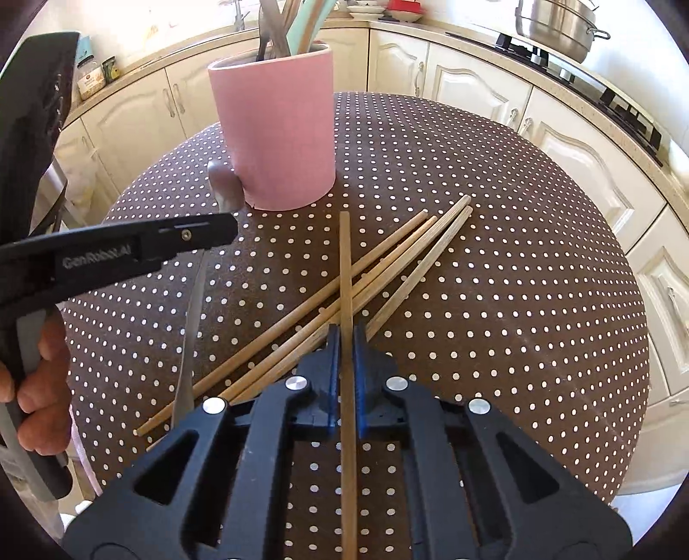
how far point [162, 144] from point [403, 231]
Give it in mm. Looks like 1184 millimeters.
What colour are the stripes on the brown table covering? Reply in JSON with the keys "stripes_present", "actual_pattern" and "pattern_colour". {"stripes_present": false, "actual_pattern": "dots", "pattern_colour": "white"}
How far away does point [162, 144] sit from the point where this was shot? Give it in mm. Its depth is about 855 millimeters.
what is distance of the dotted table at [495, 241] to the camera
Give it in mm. Depth: 174 millimeters.
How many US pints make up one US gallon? There are eight US pints in one US gallon.
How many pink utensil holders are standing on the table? There is one pink utensil holder on the table.
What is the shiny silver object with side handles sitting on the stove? A metal cooking pot
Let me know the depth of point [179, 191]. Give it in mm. It's about 210 millimeters away.
